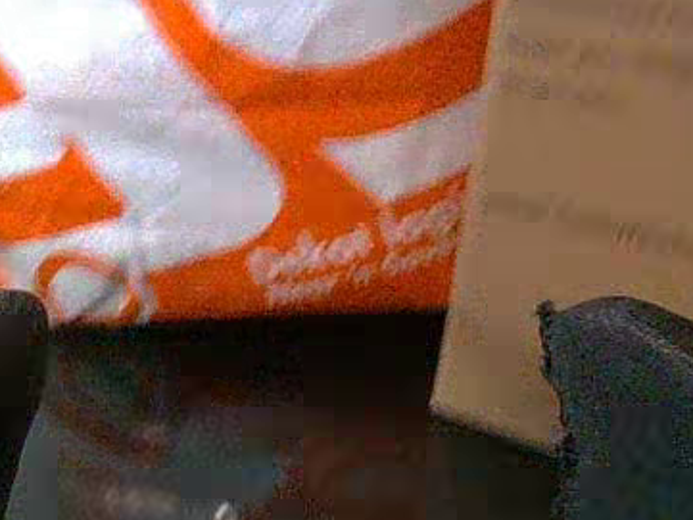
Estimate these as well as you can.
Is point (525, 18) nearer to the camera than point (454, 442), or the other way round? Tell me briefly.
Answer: point (525, 18)
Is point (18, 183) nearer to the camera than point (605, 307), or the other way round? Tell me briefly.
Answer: point (605, 307)
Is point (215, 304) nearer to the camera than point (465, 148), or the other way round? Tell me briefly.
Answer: point (465, 148)
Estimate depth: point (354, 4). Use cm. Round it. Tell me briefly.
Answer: Somewhere near 26 cm.
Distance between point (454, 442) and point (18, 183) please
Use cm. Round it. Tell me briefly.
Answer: 22 cm
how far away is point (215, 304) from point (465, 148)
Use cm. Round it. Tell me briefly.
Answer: 13 cm or so.
